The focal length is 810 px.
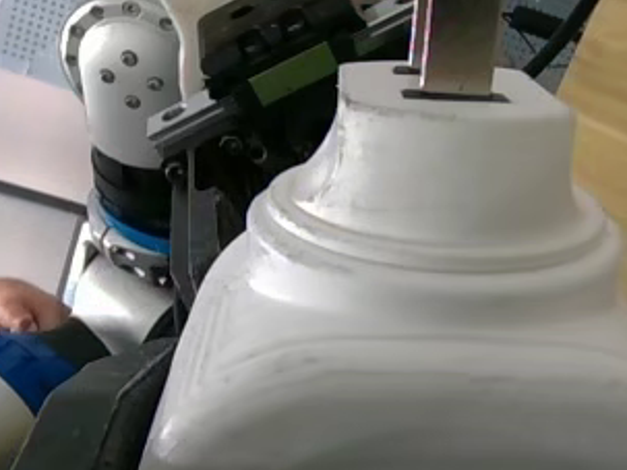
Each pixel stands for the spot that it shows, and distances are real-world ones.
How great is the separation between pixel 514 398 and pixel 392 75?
1.40 inches

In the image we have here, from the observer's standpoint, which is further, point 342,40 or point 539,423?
point 342,40

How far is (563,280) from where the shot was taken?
0.070 meters

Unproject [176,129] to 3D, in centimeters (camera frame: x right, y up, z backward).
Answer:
(-3.3, 2.5, -19.6)

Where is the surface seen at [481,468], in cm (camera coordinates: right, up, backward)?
(1.4, -2.0, -6.7)

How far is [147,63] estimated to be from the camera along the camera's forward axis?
11.18 inches

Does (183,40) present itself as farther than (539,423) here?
Yes

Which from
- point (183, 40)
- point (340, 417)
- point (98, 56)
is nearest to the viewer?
point (340, 417)

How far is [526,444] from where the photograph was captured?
66 millimetres

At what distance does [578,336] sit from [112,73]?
0.800 feet

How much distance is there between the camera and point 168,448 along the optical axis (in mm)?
67

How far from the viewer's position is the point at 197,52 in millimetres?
191

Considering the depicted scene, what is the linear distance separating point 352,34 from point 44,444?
0.462 ft

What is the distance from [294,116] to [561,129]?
126mm

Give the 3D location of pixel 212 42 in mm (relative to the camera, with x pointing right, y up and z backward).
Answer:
(-23, 44, -190)

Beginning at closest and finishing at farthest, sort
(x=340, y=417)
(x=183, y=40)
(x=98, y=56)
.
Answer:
(x=340, y=417)
(x=183, y=40)
(x=98, y=56)

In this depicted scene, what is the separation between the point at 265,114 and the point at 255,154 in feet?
0.036

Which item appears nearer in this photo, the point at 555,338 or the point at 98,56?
the point at 555,338

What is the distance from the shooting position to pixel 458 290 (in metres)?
0.068

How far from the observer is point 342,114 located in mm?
76

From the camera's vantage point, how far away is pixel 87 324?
0.351m

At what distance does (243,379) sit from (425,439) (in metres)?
0.016

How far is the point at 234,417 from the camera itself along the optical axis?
0.065 m
